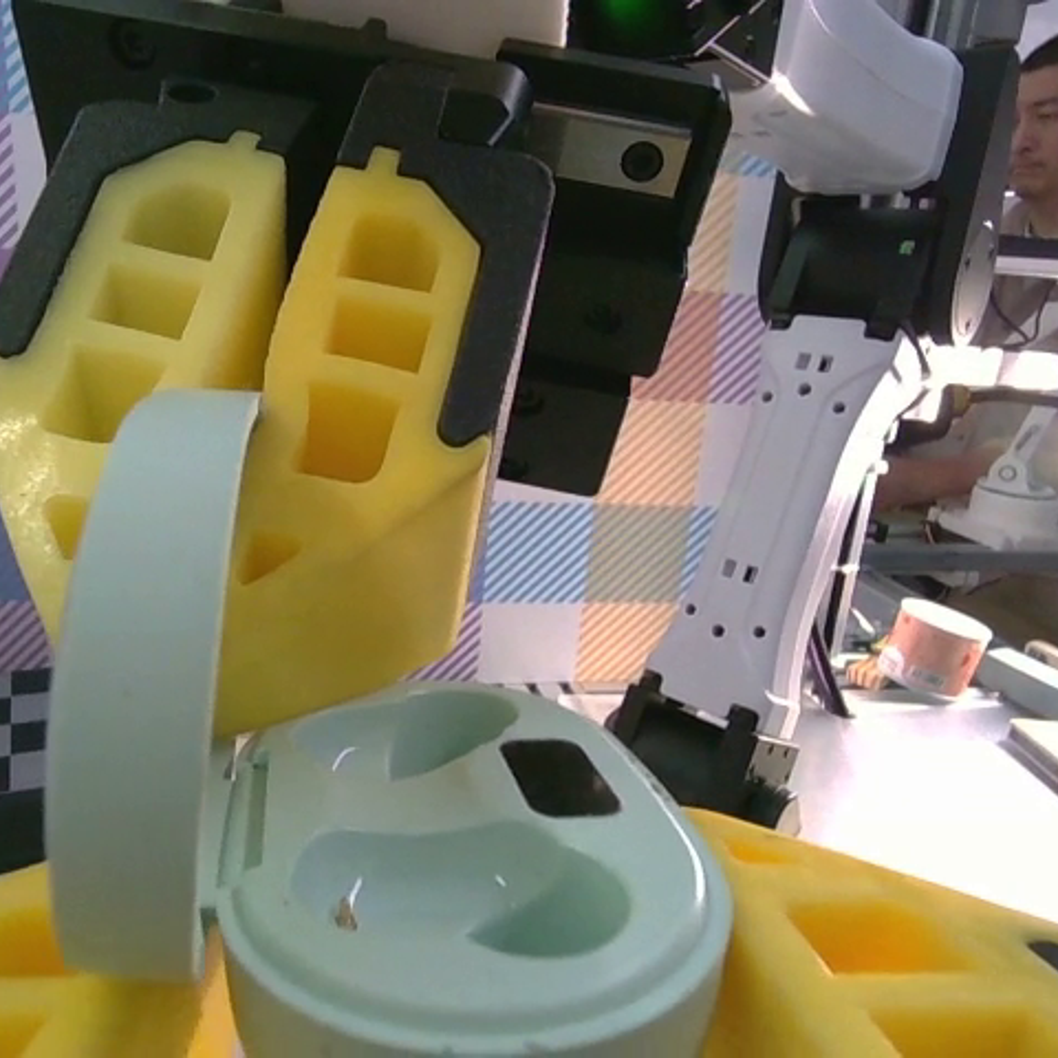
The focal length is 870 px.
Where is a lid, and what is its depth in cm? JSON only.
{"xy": [135, 765], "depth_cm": 5.7}
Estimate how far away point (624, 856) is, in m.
0.073
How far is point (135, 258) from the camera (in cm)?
9.3
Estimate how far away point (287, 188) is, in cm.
10.2
